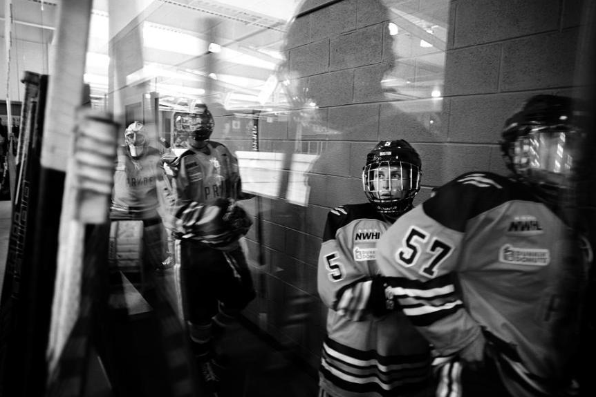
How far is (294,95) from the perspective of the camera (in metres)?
2.02

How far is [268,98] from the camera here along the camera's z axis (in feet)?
7.02

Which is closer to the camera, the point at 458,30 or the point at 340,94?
the point at 458,30

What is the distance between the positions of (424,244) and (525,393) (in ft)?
1.12

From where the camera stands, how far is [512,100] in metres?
1.14

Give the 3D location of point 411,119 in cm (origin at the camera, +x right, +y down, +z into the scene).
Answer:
(48, -33, 146)

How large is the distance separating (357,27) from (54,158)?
1612mm

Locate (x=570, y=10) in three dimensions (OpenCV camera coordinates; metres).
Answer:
(0.80, -0.55, 1.00)

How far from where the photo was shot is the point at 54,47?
32 cm

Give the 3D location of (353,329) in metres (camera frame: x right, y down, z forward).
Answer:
(0.19, 0.45, 1.22)

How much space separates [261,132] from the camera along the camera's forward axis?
7.22 ft

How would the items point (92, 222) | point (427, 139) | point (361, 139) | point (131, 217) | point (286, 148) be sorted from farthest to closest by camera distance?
point (286, 148), point (361, 139), point (427, 139), point (131, 217), point (92, 222)

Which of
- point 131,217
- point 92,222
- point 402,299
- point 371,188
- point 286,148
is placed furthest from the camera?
point 286,148

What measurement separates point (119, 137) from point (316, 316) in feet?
6.02

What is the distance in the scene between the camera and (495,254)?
80 centimetres

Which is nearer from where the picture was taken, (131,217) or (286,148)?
(131,217)

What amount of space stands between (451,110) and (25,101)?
129 centimetres

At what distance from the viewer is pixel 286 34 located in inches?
77.9

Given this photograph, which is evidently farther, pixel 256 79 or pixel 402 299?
pixel 256 79

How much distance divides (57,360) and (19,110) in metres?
0.38

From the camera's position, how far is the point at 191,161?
1697mm

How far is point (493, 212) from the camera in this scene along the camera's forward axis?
789mm

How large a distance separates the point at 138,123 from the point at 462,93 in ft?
3.73
